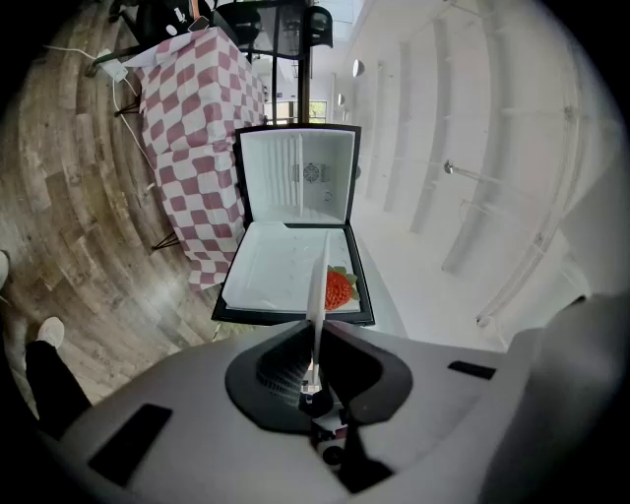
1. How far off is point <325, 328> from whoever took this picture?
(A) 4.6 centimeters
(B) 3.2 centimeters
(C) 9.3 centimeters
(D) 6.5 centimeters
C
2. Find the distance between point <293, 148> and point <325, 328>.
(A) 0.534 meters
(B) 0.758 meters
B
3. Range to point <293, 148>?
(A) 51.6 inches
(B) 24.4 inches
B
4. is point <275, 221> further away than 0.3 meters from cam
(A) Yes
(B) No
A
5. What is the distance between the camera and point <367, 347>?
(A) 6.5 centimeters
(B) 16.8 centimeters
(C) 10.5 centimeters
A
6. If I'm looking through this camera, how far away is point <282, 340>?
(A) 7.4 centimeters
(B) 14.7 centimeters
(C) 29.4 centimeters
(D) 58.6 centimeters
A
